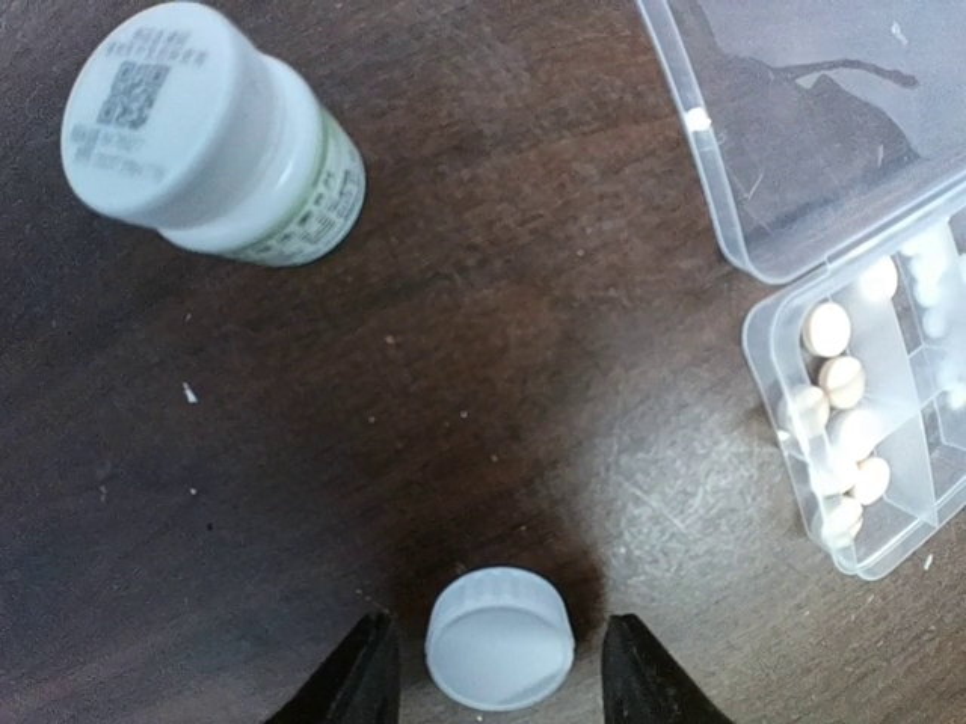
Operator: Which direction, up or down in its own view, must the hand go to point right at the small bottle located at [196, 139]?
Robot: up
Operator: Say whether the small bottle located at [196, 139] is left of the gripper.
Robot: Yes.
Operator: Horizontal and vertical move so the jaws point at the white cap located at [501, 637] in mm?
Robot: left: 0 and up: 7
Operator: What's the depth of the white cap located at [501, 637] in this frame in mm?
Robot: 86
